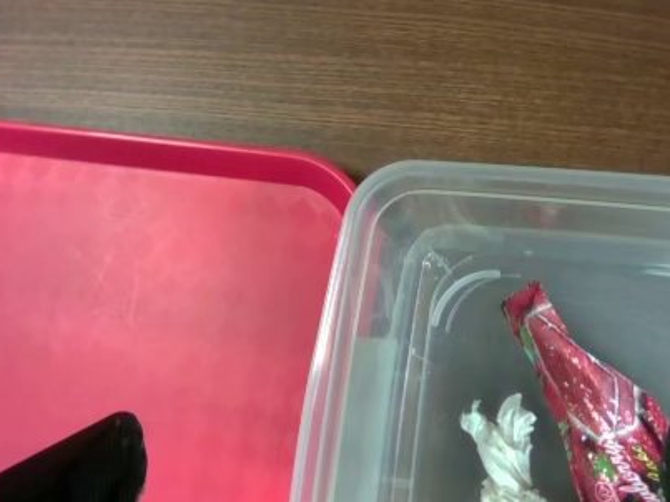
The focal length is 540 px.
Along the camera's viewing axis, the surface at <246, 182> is 27.6 centimeters out.
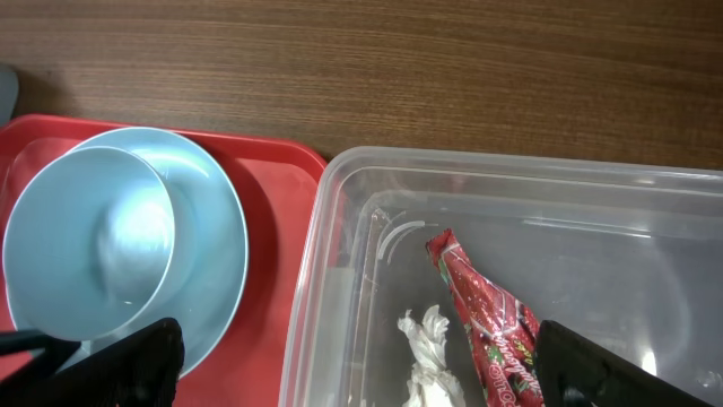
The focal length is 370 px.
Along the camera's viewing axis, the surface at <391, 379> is 23.3 centimeters out.
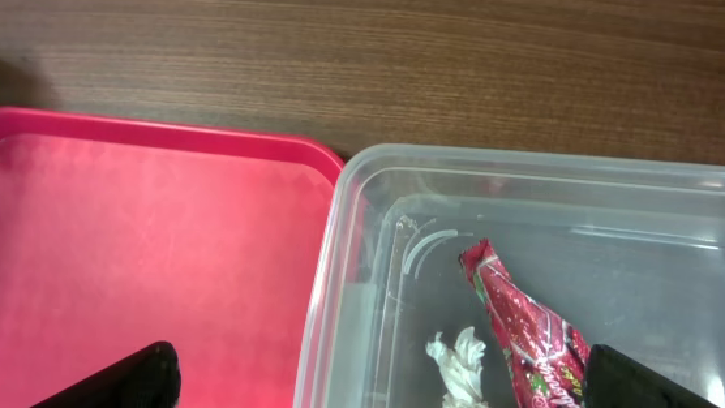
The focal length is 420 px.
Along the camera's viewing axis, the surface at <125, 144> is 29.2 centimeters out.
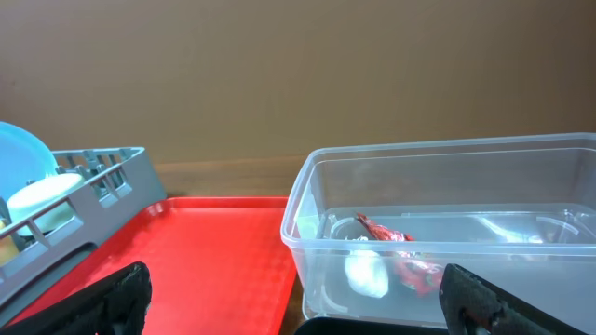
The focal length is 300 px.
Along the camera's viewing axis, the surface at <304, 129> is 62.9 centimeters out.
